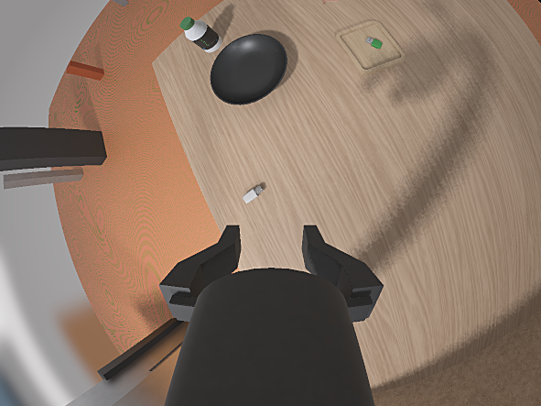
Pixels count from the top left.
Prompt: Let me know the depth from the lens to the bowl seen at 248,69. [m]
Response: around 0.382 meters

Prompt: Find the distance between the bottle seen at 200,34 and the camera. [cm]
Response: around 33.6 centimeters

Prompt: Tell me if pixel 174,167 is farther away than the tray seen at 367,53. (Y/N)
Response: Y

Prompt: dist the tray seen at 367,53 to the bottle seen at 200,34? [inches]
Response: around 13.2 inches

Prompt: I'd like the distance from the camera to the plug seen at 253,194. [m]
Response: around 0.403 meters

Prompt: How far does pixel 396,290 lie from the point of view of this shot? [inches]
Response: around 13.4 inches

